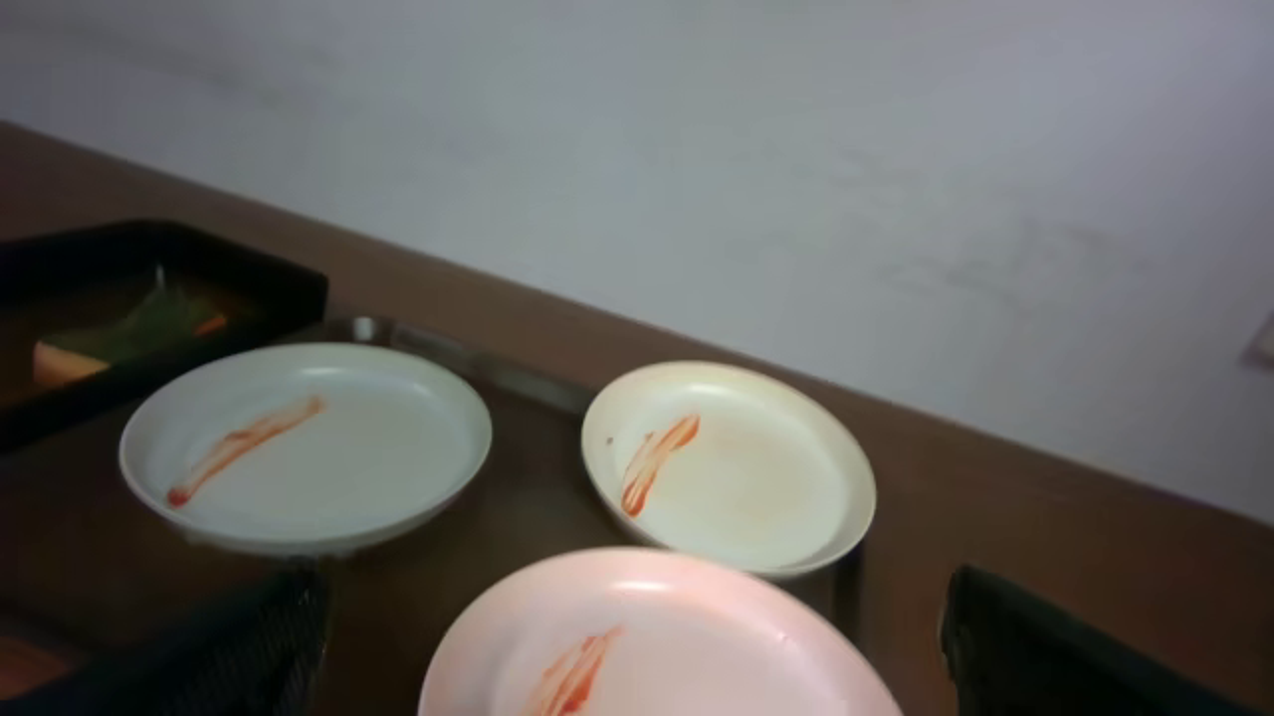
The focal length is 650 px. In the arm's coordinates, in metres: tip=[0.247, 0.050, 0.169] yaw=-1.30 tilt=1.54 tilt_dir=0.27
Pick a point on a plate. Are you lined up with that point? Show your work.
Plate: pixel (307, 446)
Spot straight below the gripper: below the image
Error right in the image ≈ -0.162 m
Error up in the image ≈ 0.247 m
Image right, in the arm's axes = (cos(yaw), sin(yaw)) = (cos(-1.30), sin(-1.30)) = (0.267, -0.964)
Image up, in the arm's axes = (-sin(yaw), cos(yaw)) = (0.964, 0.267)
Move = error right * image right + error up * image up = -0.162 * (0.267, -0.964) + 0.247 * (0.964, 0.267) = (0.195, 0.222) m
Goal = tip + move = (0.247, 0.050) + (0.195, 0.222) = (0.442, 0.272) m
Length of the move = sqrt(0.195^2 + 0.222^2) = 0.295 m
Lined up (within 0.02 m)? 0.295 >= 0.02, so no
